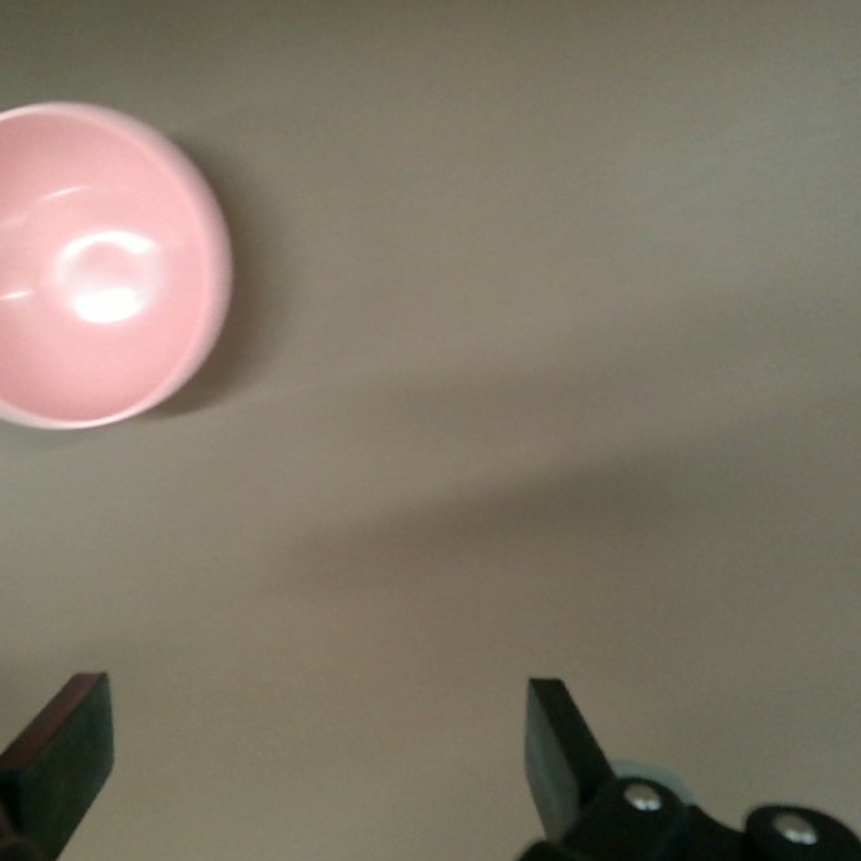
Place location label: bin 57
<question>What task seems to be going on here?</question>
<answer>The gripper may be about to reach for something, but it isn't clear what the task is.</answer>
<question>For the gripper to line up with the pink bowl seen at 61,263, what vertical move in the gripper's own frame is needed? No need to be exact. Reply in plain English.</question>
<answer>In the gripper frame, the pink bowl seen at 61,263's up/down displacement from the approach line is 5 inches up.</answer>
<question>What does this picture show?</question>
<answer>It shows a view past an open gripper toward a plain surface with a round pink bowl on it.</answer>
<question>Work out how far left or right the pink bowl seen at 61,263 is from the claw. No need to be exact. Reply in plain English.</question>
<answer>The sideways correction needed to align the end effector with the pink bowl seen at 61,263 is 5 inches to the left.</answer>
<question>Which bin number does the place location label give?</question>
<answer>The label gives bin 57.</answer>
<question>In the direction the fingers point, how far is the pink bowl seen at 61,263 ahead of the jaws? No need to be exact. Reply in plain English.</question>
<answer>Counting only the direction the gripper points, the pink bowl seen at 61,263 is ahead of the jaw tips by 8 inches.</answer>
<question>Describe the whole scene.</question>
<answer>A shiny pink bowl sits on a plain grayish-beige surface, partly cut off by the left edge of the photo. Two dark gripper fingers reach in from the bottom, one on each side, with nothing between them. Soft shadows fall across the surface.</answer>
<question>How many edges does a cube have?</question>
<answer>A cube has 12 edges.</answer>
